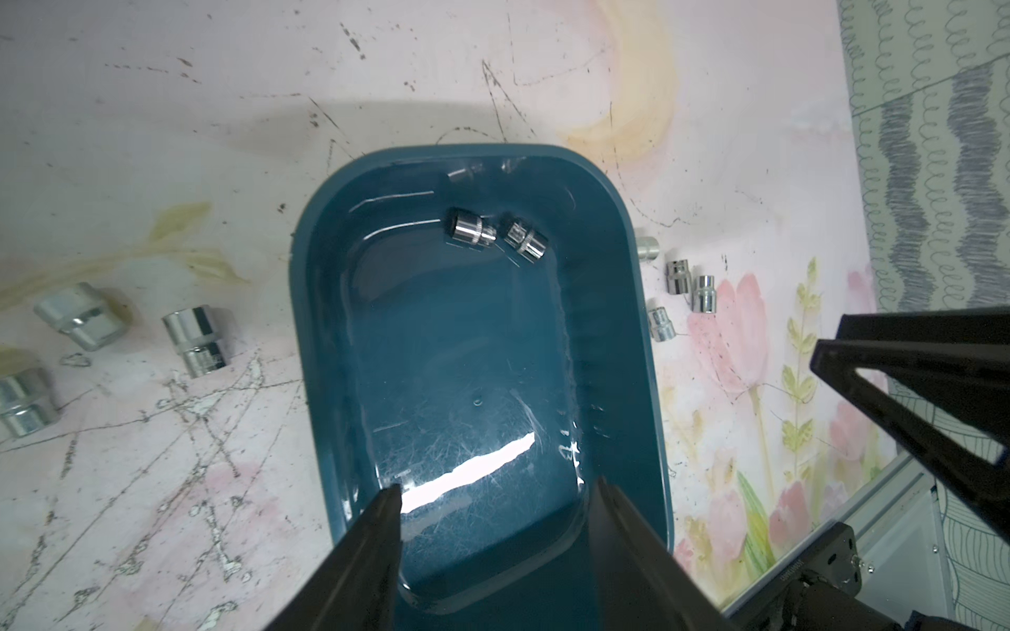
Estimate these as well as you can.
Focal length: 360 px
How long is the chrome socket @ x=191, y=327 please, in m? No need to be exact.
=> Best guess, 0.03 m.
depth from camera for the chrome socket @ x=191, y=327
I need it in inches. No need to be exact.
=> Somewhere near 6 in.
